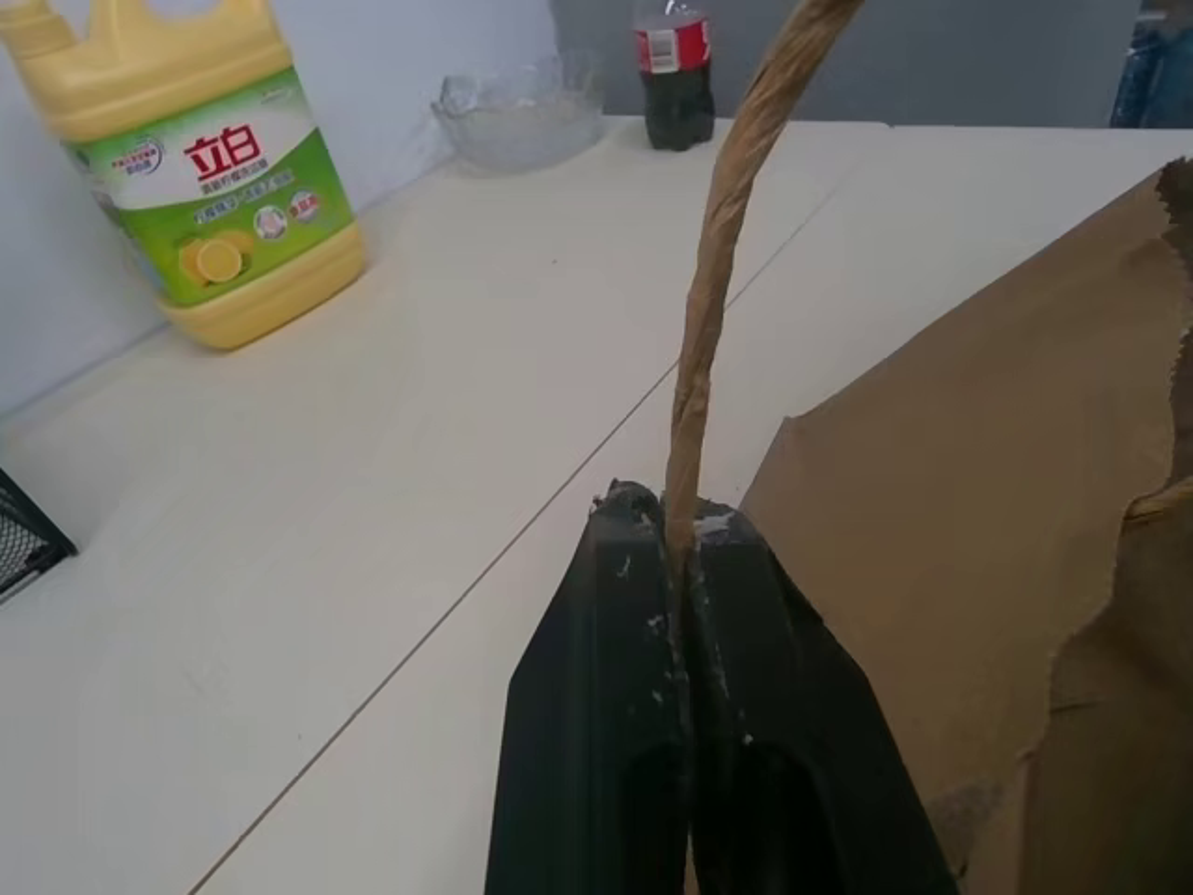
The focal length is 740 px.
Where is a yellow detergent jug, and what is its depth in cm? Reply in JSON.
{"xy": [183, 122], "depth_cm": 42.0}
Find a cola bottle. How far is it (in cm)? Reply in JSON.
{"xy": [673, 55], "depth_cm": 57.1}
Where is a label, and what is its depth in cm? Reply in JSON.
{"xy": [217, 191], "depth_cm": 44.3}
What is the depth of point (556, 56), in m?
0.744
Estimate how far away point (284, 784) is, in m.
0.248
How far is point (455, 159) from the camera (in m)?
0.713
